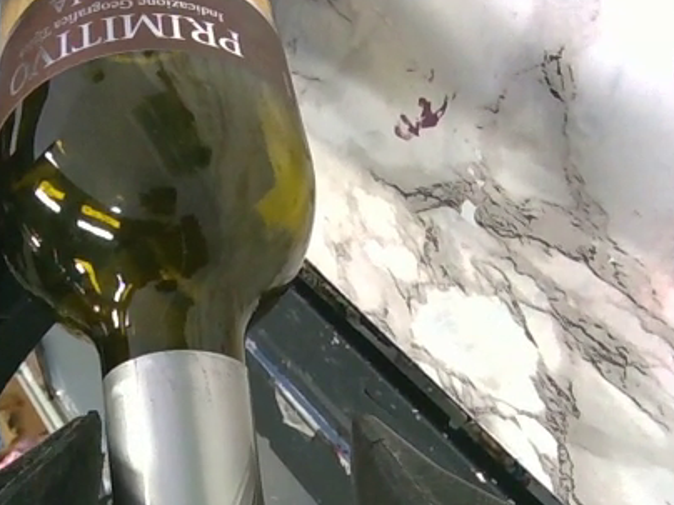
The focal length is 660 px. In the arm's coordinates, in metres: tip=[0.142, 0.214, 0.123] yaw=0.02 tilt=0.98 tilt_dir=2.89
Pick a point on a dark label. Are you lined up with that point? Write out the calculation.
Dark label: at (117, 9)
Where the gripper would land if it went straight down: (534, 271)
Offset right in the image ≈ -0.042 m
Offset up in the image ≈ 0.080 m
Image right, in the arm's axes = (cos(yaw), sin(yaw)) = (cos(0.02), sin(0.02)) = (1.000, 0.020)
Image up, in the arm's axes = (-sin(yaw), cos(yaw)) = (-0.020, 1.000)
Move = offset right × image right + offset up × image up = -0.042 × (1.000, 0.020) + 0.080 × (-0.020, 1.000) = (-0.044, 0.079) m
New position = tip + move = (0.142, 0.214) + (-0.044, 0.079) = (0.098, 0.293) m
Length of the move = √((-0.044)² + 0.079²) = 0.090 m
Lined up (within 0.02 m)? 0.090 ≥ 0.02, so no
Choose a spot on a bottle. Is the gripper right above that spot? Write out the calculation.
Bottle: at (150, 172)
Where the gripper would land if it went straight down: (534, 271)
Offset right in the image ≈ -0.014 m
Offset up in the image ≈ 0.057 m
Image right, in the arm's axes = (cos(yaw), sin(yaw)) = (cos(0.02), sin(0.02)) = (1.000, 0.020)
Image up, in the arm's axes = (-sin(yaw), cos(yaw)) = (-0.020, 1.000)
Move = offset right × image right + offset up × image up = -0.014 × (1.000, 0.020) + 0.057 × (-0.020, 1.000) = (-0.015, 0.057) m
New position = tip + move = (0.142, 0.214) + (-0.015, 0.057) = (0.127, 0.271) m
Length of the move = √((-0.015)² + 0.057²) = 0.059 m
Lined up (within 0.02 m)? 0.059 ≥ 0.02, so no
